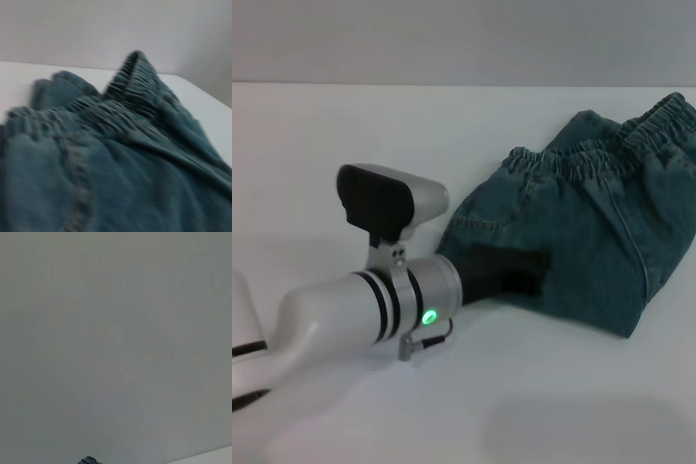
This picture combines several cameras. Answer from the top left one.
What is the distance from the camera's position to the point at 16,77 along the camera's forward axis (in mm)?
350

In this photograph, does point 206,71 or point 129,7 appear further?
point 206,71

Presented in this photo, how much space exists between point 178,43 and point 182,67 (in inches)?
3.57

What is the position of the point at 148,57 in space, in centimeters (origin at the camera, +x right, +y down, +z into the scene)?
(6.4, -11.5, 58.7)

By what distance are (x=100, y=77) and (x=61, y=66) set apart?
0.067 metres

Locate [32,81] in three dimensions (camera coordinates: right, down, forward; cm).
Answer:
(-10.3, -4.3, 35.8)

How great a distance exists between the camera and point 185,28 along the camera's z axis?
612 mm

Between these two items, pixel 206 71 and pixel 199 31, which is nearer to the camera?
pixel 199 31

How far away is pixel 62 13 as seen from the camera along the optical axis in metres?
0.389

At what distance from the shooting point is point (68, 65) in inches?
17.78

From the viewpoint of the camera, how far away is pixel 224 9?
0.671 meters

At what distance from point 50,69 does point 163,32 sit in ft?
0.834

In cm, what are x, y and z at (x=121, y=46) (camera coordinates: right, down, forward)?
(0.9, -12.0, 50.9)

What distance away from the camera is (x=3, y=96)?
0.301 meters

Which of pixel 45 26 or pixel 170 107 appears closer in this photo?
pixel 170 107

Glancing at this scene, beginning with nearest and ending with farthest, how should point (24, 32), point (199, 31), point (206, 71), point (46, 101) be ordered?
point (46, 101) < point (24, 32) < point (199, 31) < point (206, 71)

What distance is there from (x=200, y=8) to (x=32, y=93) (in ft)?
1.401

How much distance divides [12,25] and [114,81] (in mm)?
145

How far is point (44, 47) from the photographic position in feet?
1.314

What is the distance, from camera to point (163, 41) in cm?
58.8

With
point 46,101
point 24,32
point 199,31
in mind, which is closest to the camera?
point 46,101

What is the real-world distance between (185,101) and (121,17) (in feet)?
0.630

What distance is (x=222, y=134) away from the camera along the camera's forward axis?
1.575ft
